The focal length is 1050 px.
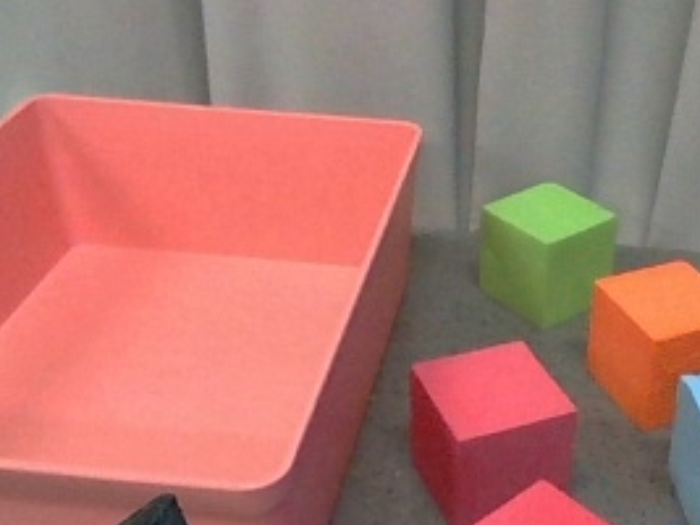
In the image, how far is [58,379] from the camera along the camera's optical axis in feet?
1.948

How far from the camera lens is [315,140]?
2.139 feet

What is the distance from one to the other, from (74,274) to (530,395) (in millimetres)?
338

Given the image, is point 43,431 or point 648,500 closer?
point 648,500

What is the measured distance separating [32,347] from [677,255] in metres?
0.408

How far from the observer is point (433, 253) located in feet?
2.347

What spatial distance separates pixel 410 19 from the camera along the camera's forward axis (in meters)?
0.669

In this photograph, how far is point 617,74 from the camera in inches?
26.26

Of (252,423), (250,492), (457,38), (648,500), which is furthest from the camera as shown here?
(457,38)

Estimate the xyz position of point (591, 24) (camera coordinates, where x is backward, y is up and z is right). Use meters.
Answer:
(-0.637, 0.145, 0.147)

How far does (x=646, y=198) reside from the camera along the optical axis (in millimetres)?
702

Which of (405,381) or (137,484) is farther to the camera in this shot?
(405,381)

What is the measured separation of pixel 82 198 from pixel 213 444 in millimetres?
233

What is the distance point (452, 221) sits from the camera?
2.430 feet

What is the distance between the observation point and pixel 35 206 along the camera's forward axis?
0.676 m

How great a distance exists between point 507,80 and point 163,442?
1.002 feet

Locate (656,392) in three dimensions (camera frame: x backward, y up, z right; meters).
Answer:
(-0.526, -0.067, 0.159)

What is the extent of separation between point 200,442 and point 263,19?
11.40 inches

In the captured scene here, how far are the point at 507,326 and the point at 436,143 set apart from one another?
14.4 cm

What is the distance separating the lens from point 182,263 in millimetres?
700

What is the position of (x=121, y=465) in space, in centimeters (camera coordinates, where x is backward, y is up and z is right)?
(-53.0, -10.0, -11.0)

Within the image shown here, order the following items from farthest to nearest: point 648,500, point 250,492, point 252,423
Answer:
point 252,423
point 648,500
point 250,492

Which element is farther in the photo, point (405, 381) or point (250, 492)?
point (405, 381)
